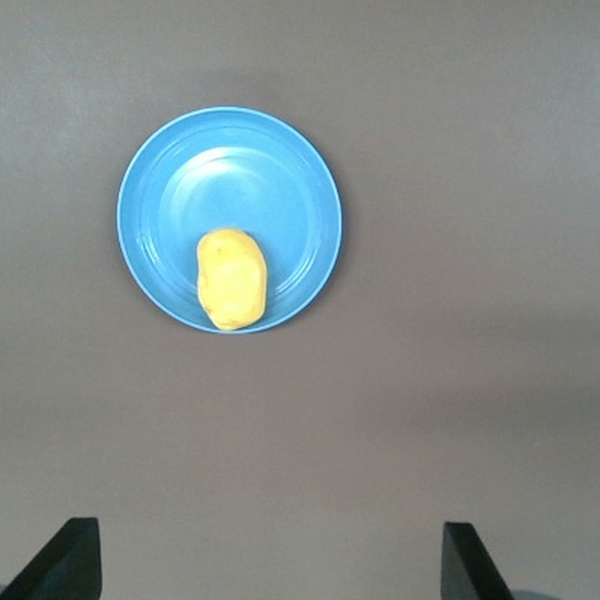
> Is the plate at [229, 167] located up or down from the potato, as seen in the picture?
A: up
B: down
A
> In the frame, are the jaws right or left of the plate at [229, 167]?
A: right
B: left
A
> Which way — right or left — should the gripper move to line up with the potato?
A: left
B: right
A
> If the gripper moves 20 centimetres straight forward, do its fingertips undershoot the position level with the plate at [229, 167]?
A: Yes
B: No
A
